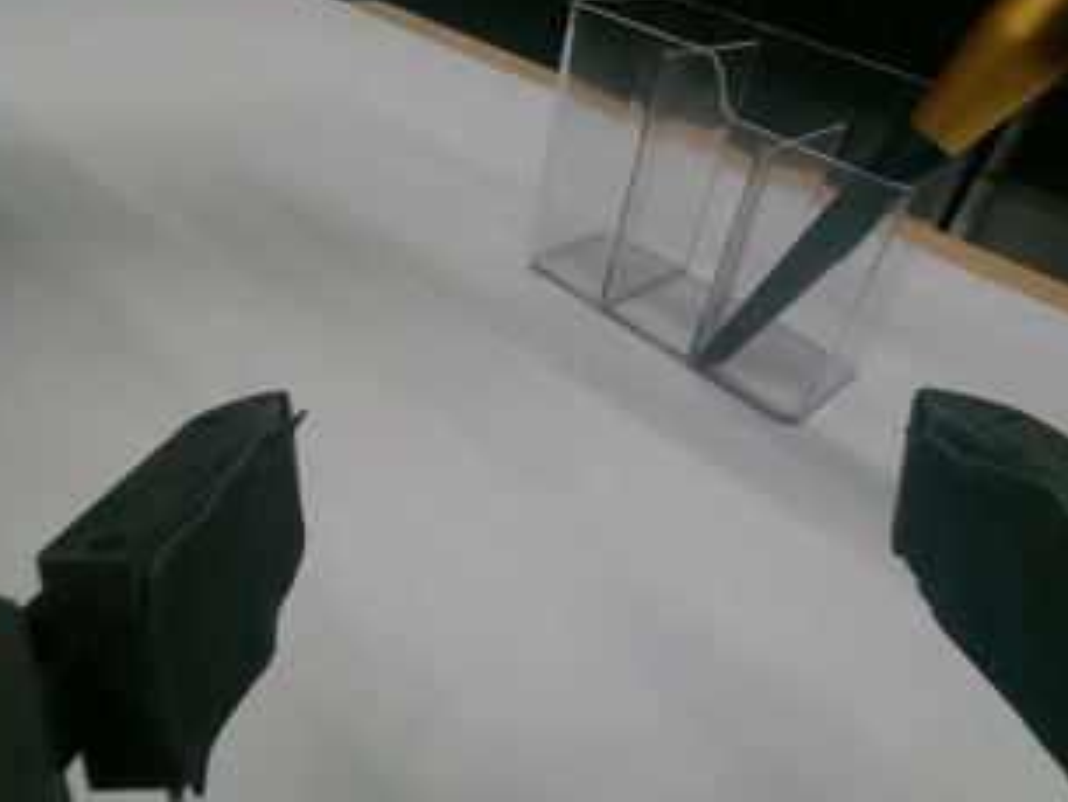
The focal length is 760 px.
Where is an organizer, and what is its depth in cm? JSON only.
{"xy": [719, 120], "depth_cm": 22.8}
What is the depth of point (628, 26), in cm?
24.2
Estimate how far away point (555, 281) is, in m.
0.310
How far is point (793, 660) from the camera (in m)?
0.183
